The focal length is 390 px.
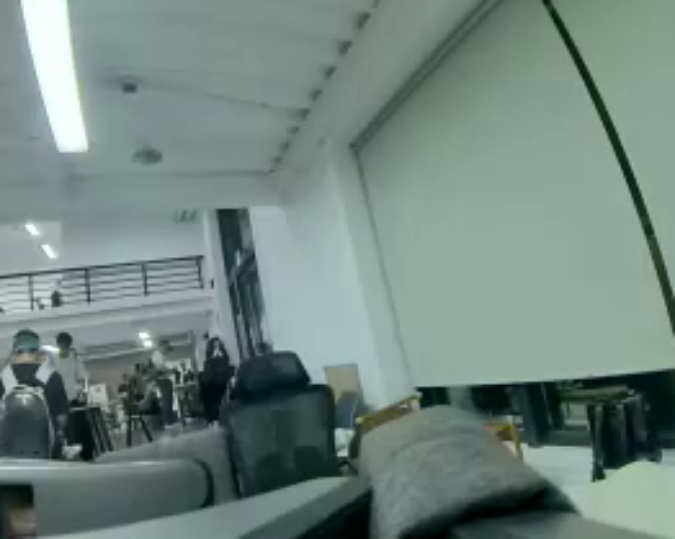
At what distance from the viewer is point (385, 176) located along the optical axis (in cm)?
254.5

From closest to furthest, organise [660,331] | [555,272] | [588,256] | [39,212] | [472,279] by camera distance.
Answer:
[660,331] < [588,256] < [555,272] < [472,279] < [39,212]

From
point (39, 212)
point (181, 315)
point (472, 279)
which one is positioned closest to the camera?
point (472, 279)

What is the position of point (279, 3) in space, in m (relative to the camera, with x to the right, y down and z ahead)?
(-0.329, -1.387, 1.832)

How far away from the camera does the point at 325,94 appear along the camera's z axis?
260.1 cm

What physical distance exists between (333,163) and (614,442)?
238.4cm

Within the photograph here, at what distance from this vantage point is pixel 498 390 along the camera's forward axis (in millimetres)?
2464

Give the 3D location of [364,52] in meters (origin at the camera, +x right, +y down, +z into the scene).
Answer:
(0.139, -1.288, 2.149)

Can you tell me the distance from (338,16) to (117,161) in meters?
1.997

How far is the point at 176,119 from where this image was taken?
8.433ft

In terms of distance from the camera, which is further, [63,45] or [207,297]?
[207,297]

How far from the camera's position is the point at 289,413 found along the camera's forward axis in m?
1.651

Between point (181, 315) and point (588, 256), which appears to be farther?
point (181, 315)

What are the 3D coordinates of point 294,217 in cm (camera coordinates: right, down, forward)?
(-38.1, -45.9, 346.0)

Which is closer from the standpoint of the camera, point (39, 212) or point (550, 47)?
point (550, 47)

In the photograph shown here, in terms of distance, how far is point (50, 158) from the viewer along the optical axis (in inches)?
99.02

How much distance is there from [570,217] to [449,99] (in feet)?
3.124

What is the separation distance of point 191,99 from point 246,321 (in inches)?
129.60

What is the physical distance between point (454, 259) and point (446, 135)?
2.220 feet

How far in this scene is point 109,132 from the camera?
2488 mm

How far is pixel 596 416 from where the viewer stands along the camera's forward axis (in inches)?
48.62

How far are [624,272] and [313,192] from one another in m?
2.332

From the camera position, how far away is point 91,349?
15.865 feet
